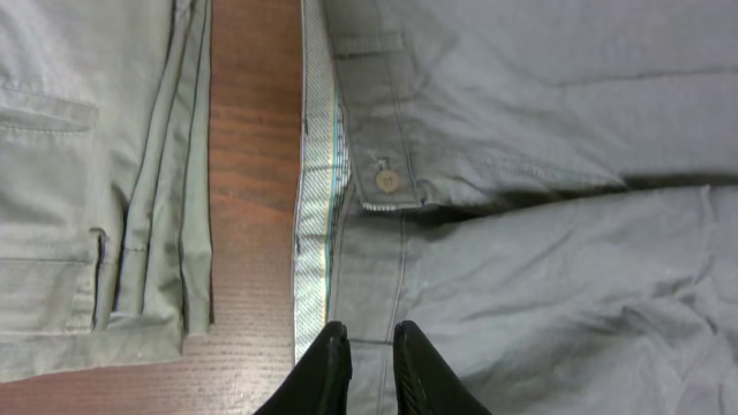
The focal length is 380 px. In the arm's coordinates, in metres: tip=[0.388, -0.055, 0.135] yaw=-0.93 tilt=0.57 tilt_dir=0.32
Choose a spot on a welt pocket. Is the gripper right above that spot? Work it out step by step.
Welt pocket: pixel (35, 111)
Going straight down, the gripper lands at: (325, 279)
Gap right in the picture ≈ -0.153 m
Gap up in the picture ≈ 0.088 m
Picture right, in the arm's axes = (cos(yaw), sin(yaw)) = (cos(-0.93), sin(-0.93)) = (0.598, -0.802)
Picture up, in the arm's axes = (-sin(yaw), cos(yaw)) = (0.802, 0.598)
Move = gap right × picture right + gap up × picture up = -0.153 × (0.598, -0.802) + 0.088 × (0.802, 0.598) = (-0.021, 0.175) m
Goal = tip + move = (0.388, -0.055) + (-0.021, 0.175) = (0.367, 0.120) m
Distance to move = √((-0.021)² + 0.175²) = 0.176 m
Lined up (within 0.02 m)? 0.176 ≥ 0.02, so no
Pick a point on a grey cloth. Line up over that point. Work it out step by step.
Grey cloth: pixel (106, 61)
Going straight down, the gripper lands at: (325, 279)
Gap right in the picture ≈ -0.121 m
Gap up in the picture ≈ 0.116 m
Picture right, in the arm's axes = (cos(yaw), sin(yaw)) = (cos(-0.93), sin(-0.93)) = (0.598, -0.802)
Picture up, in the arm's axes = (-sin(yaw), cos(yaw)) = (0.802, 0.598)
Move = gap right × picture right + gap up × picture up = -0.121 × (0.598, -0.802) + 0.116 × (0.802, 0.598) = (0.021, 0.166) m
Goal = tip + move = (0.388, -0.055) + (0.021, 0.166) = (0.409, 0.111) m
Distance to move = √(0.021² + 0.166²) = 0.167 m
Lined up already (within 0.02 m)? 0.167 ≥ 0.02, so no
